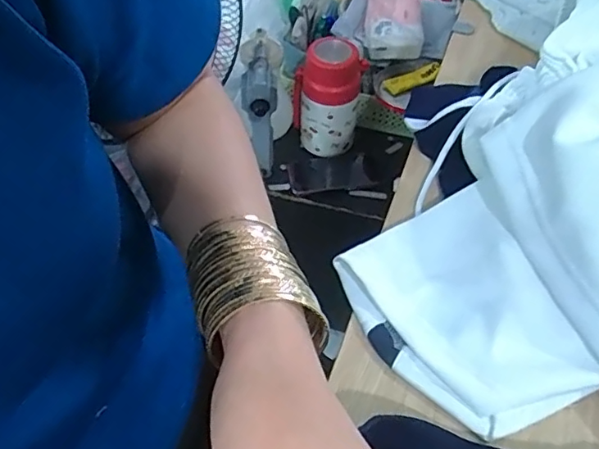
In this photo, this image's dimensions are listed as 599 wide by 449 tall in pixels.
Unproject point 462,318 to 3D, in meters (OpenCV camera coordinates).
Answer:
(0.117, 0.067, 0.389)

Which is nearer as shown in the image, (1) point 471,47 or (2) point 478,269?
(2) point 478,269

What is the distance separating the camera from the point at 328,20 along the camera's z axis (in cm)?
102.7

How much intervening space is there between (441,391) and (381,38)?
0.757 meters

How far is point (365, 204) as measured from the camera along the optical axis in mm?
936

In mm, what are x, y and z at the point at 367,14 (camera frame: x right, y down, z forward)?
(128, -395, 1020)

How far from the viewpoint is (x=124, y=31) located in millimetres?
253

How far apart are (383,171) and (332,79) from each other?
21.7 centimetres

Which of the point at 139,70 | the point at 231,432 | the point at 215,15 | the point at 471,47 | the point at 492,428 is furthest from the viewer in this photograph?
the point at 471,47

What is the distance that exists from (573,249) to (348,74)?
0.608m

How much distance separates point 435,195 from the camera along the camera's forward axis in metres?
0.482

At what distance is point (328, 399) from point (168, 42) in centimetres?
19.4

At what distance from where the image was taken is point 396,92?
3.088 ft

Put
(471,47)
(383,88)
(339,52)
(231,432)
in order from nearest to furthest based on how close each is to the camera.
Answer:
(231,432) < (471,47) < (339,52) < (383,88)

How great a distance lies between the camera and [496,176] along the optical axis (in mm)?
408

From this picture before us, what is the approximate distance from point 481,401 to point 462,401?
0.012m

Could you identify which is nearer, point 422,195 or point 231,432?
point 231,432

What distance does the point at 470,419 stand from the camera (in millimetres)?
354

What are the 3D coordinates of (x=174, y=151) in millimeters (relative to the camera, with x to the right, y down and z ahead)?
(-71, -41, 309)

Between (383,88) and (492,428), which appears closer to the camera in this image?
(492,428)

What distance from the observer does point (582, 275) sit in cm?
35.0

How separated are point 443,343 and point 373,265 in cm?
7.8

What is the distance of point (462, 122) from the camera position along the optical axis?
18.85 inches
